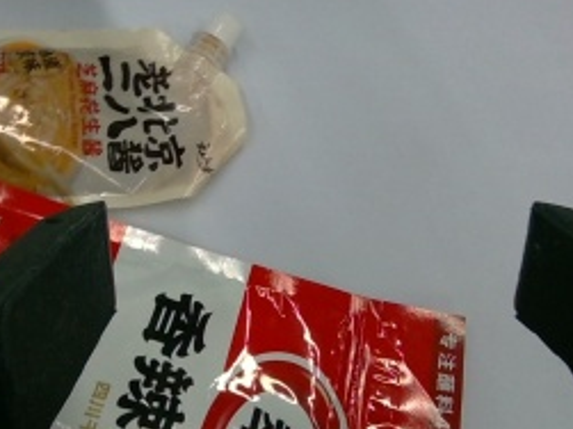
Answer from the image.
The z-distance from the camera to the surface at (439, 122) is 29 cm.
In camera coordinates, the surface at (17, 341) has a depth of 6 cm.
The surface at (190, 94) lies at a distance from the surface at (97, 49) of about 5 cm.
Looking through the camera, the surface at (190, 94) is about 24 cm away.
The surface at (97, 49) is at a depth of 23 cm.
The surface at (33, 55) sits 21 cm from the camera.
Seen from the camera, the surface at (409, 23) lies at a depth of 30 cm.
Taking depth into account, the surface at (398, 405) and the surface at (439, 122) are 16 cm apart.
